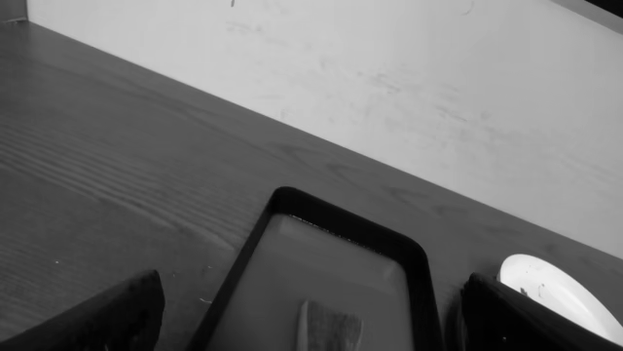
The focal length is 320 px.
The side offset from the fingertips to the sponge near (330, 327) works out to 0.5 inches right.
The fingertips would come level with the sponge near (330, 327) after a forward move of 3.9 inches.
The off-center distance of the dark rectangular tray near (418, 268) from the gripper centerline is 4.7 inches right.
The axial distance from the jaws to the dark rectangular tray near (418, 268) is 8.0 inches.
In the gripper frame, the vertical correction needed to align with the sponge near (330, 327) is 5.6 inches down.
